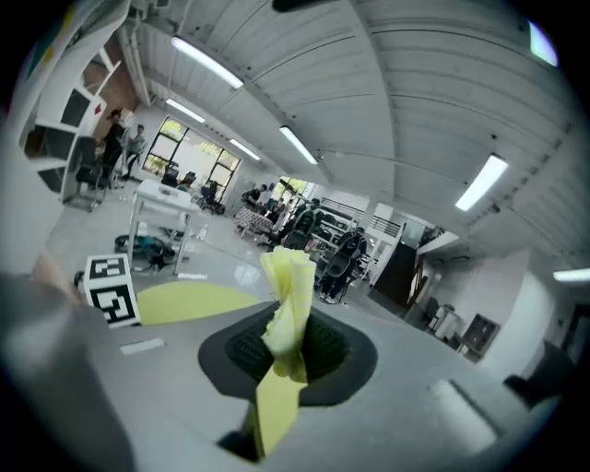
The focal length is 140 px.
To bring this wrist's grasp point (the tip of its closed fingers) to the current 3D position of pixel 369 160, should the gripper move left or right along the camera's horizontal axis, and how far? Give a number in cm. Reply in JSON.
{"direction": "right", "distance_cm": 144.0}

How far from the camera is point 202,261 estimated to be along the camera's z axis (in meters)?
1.68

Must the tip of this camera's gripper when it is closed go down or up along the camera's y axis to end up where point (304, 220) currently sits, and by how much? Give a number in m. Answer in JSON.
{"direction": "up", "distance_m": 0.262}

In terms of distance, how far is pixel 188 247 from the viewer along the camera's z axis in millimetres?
1776

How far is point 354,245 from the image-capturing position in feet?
7.16

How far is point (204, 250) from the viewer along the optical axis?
6.469 ft

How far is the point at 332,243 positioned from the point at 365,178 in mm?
1739

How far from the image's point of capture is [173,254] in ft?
4.32

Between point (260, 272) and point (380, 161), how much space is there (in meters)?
2.88

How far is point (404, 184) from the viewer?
2279 mm

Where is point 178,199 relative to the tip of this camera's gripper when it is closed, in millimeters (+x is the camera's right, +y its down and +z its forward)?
(-1069, -368, 959)

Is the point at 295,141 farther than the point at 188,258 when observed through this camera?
Yes

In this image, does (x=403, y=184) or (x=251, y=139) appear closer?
(x=403, y=184)

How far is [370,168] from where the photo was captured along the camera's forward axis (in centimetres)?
244.7

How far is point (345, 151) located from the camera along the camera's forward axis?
7.933ft

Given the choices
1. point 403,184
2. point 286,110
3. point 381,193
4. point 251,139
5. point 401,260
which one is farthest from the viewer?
point 401,260

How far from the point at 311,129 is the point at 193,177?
394.5 cm

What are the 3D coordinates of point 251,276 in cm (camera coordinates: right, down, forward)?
(-64.2, 66.2, 202.8)

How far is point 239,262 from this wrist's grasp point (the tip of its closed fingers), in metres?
2.35

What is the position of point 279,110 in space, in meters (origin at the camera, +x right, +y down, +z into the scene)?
(-0.237, -2.203, 1.997)

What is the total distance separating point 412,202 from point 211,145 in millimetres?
6422

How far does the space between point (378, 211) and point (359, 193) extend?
3.50 m

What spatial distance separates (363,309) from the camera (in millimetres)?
2729

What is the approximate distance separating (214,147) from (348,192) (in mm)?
4888

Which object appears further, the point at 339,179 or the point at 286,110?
the point at 339,179

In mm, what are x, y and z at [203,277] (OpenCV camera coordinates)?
(-1056, 518, 1427)

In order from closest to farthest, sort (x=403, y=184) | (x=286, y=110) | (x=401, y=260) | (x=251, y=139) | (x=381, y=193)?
(x=286, y=110)
(x=403, y=184)
(x=381, y=193)
(x=251, y=139)
(x=401, y=260)
